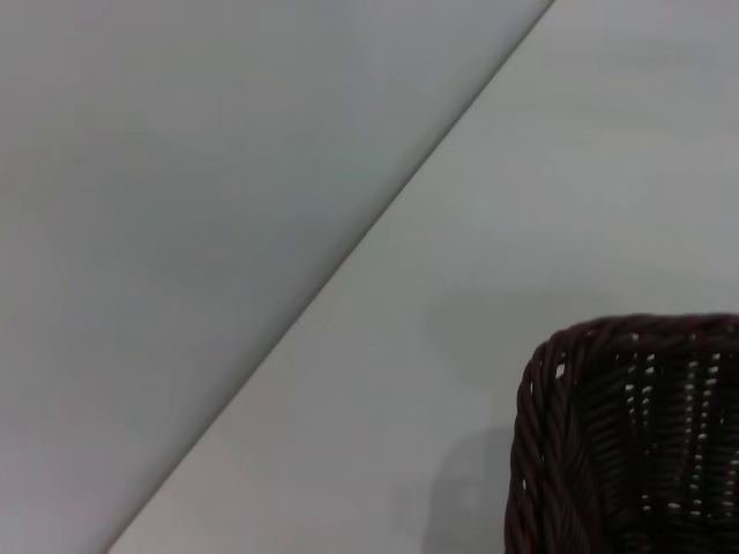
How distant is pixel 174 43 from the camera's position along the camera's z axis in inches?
11.30

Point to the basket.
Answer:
[554,439]

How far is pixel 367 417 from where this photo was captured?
367mm
